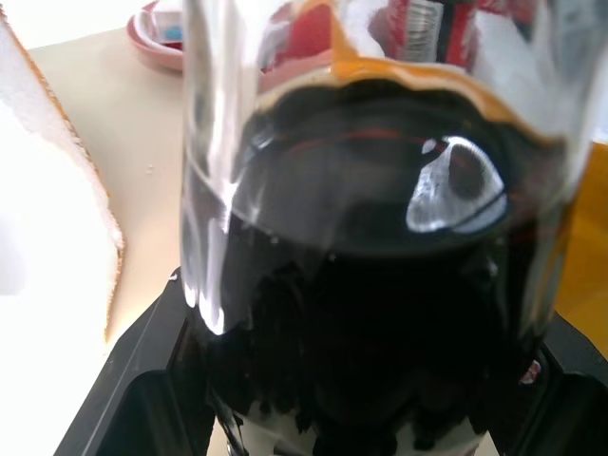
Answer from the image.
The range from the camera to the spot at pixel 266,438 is 6.3 cm.
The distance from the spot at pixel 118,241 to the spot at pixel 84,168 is 4.3 cm.
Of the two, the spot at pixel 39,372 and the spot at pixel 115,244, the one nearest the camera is the spot at pixel 39,372.
